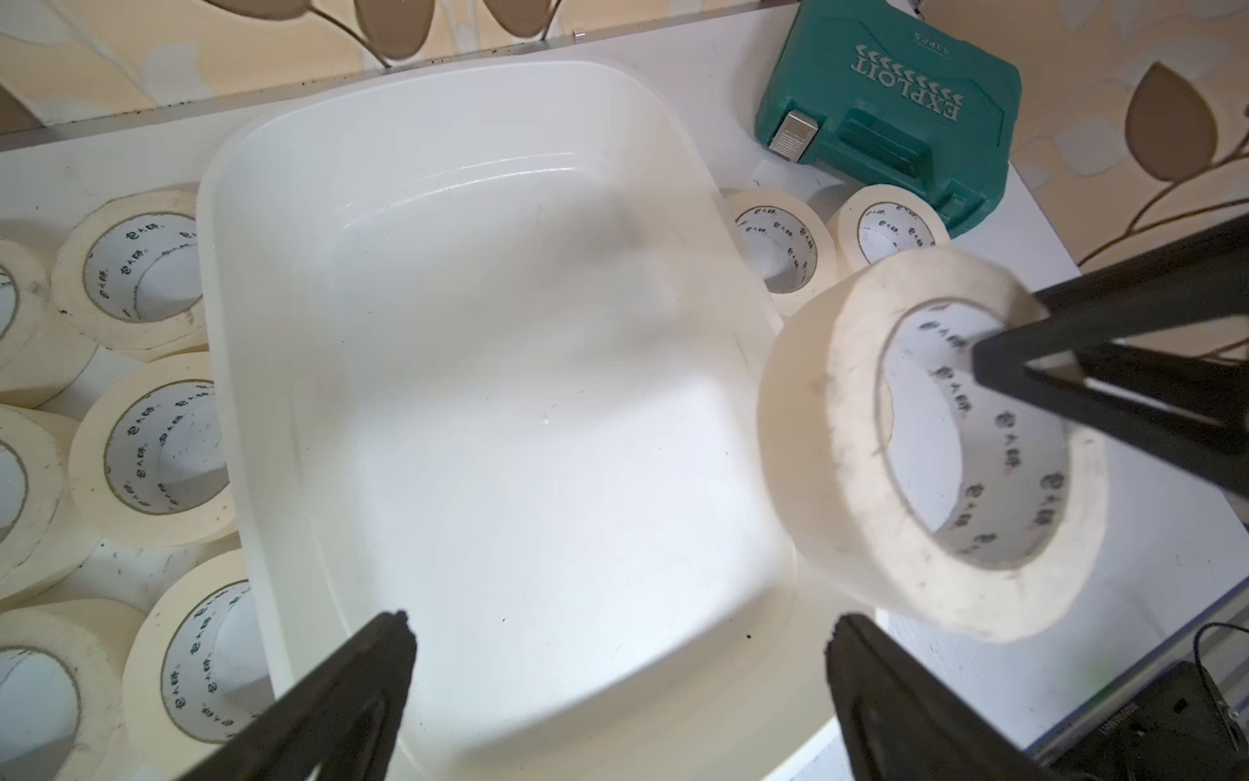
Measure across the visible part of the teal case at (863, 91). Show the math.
Actual size ≈ 23.5 cm
Opposite edges: (782, 52), (1008, 161)
Size in pixels = √((1008 − 782)² + (161 − 52)²) = 251 px
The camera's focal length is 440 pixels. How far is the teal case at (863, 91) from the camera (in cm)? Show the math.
Distance = focal length × actual size ÷ size in pixels = 440 × 23.5 ÷ 251 = 41.2 cm
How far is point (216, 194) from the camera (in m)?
0.27
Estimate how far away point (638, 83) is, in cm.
33.4
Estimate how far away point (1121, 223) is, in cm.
47.0
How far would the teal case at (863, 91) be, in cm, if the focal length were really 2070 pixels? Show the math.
Distance = focal length × actual size ÷ size in pixels = 2070 × 23.5 ÷ 251 = 193.8 cm
